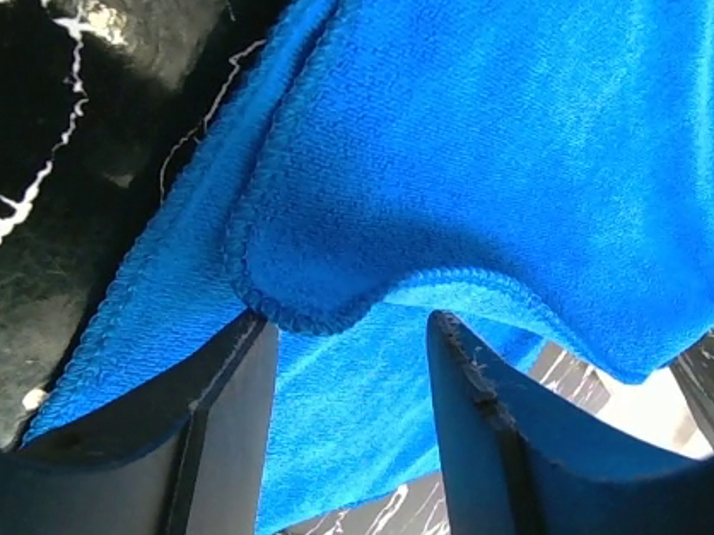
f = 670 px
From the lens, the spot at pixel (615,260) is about ten inches away.
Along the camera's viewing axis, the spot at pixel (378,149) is six inches out.
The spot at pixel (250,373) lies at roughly five inches from the camera.
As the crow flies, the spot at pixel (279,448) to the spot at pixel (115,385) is three inches.
